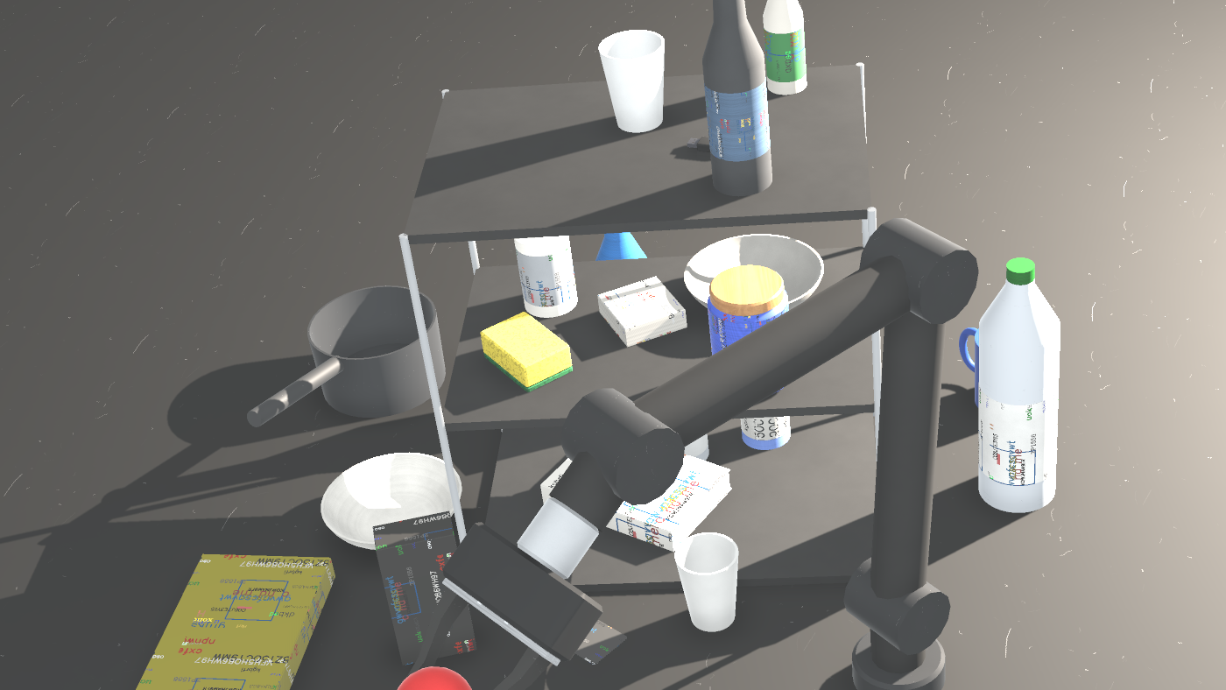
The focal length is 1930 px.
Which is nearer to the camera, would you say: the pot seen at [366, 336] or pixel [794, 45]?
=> Pixel [794, 45] is the nearer one.
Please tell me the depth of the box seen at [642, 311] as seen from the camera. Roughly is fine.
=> Estimated at 2.2 metres.
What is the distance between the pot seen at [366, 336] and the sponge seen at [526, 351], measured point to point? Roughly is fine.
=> roughly 0.6 metres
